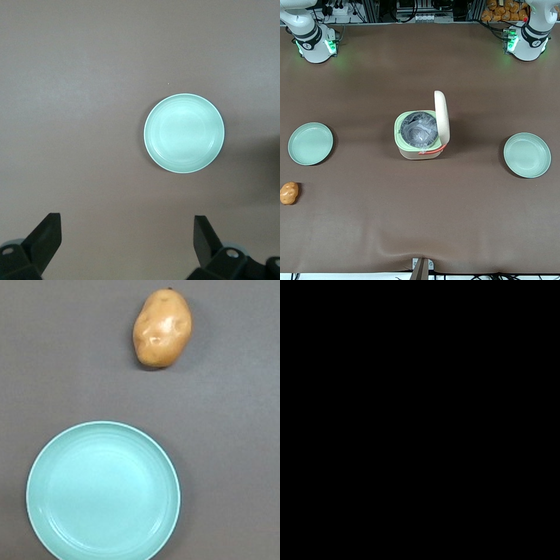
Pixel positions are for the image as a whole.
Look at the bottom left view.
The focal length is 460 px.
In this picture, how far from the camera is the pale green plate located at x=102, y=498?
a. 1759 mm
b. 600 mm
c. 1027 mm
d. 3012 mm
b.
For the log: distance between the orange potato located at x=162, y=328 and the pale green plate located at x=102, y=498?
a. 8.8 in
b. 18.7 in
a.
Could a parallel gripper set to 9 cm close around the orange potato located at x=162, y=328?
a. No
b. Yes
b.
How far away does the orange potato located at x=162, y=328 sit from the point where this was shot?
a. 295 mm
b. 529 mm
b.
